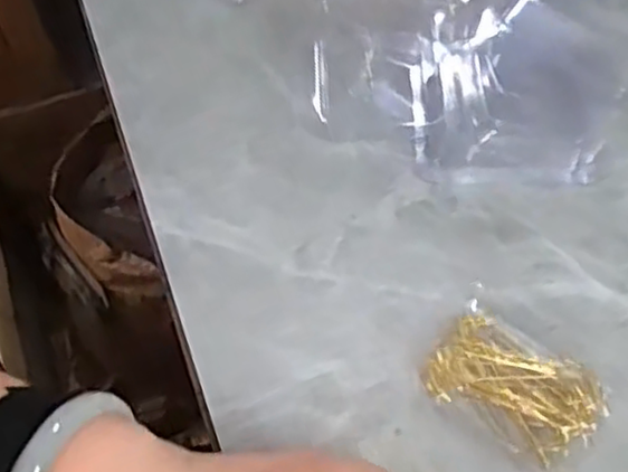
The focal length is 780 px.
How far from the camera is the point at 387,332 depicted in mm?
352

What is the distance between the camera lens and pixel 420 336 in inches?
13.81

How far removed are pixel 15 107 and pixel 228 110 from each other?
47.4 cm

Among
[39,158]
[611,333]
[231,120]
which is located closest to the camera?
[611,333]

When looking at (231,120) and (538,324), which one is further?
(231,120)

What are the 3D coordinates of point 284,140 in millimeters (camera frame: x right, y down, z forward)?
(-15, -49, 401)

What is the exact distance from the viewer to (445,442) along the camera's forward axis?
1.083 ft

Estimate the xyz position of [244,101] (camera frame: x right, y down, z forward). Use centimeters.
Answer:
(-3.6, -7.0, 41.1)

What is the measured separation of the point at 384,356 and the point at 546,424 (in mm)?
74

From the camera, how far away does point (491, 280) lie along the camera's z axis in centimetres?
36.6

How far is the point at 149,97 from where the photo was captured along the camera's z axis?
409 mm

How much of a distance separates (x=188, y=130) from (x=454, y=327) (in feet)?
0.548

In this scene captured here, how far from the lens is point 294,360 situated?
1.139 ft

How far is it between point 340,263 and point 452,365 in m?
0.070

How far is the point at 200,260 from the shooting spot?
0.368 metres

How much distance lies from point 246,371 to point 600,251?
17.7 cm

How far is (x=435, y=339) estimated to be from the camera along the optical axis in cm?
34.9

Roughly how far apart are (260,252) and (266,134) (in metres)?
0.068

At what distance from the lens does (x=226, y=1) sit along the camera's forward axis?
0.439 meters

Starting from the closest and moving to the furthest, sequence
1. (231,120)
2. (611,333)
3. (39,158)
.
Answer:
(611,333)
(231,120)
(39,158)

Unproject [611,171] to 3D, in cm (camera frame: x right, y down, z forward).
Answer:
(14.7, -3.2, 38.9)

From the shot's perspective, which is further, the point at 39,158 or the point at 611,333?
the point at 39,158

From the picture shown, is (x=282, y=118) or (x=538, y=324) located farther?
(x=282, y=118)
